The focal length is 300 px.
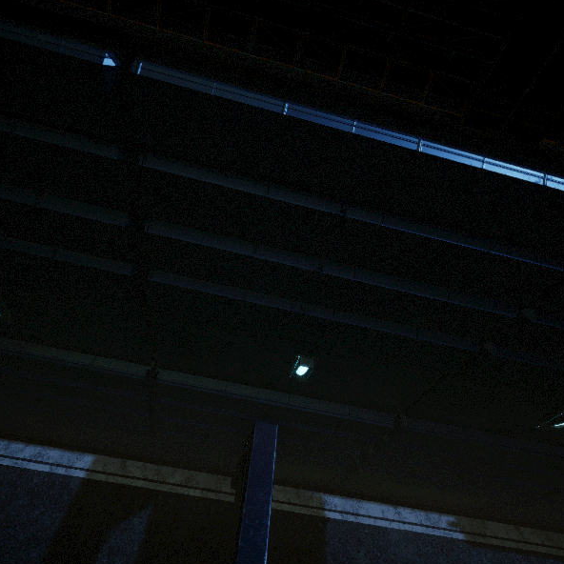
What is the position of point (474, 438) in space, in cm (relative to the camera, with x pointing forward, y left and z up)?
(765, -478, -389)

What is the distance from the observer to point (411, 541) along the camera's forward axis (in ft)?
35.5

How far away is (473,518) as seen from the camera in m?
11.9

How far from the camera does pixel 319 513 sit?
10.8 m

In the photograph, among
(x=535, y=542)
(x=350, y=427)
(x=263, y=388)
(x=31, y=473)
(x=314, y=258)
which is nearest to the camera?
(x=314, y=258)

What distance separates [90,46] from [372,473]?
11.6 meters

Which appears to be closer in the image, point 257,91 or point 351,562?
point 257,91

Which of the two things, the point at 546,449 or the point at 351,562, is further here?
the point at 351,562

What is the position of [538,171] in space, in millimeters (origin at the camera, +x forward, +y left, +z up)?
(3490, -2923, 1265)

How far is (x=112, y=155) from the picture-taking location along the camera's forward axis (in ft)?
11.8

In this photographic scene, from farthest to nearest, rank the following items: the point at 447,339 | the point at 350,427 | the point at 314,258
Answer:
the point at 350,427, the point at 447,339, the point at 314,258

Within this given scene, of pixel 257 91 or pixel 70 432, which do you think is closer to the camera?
pixel 257 91

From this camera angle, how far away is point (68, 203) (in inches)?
163

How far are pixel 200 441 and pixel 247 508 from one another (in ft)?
10.1

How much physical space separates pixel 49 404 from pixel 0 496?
13.5 ft

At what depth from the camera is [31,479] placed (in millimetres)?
9653

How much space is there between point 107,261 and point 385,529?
1271 centimetres

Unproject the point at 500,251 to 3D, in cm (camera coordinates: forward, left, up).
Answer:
(406, -289, 40)

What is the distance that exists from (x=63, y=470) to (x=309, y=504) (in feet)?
27.5

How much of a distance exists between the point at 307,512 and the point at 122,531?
5934mm

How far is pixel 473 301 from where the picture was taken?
4.70m

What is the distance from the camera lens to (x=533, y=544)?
1169cm

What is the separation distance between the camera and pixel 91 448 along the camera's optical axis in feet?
34.9
